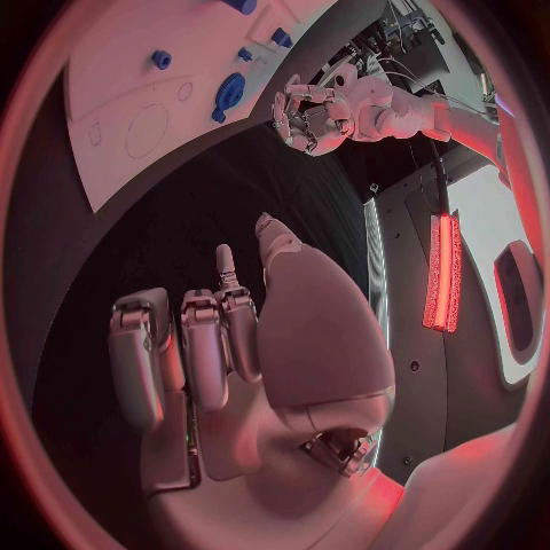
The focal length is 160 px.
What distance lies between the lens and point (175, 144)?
7.60 inches

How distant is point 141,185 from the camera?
0.192 m

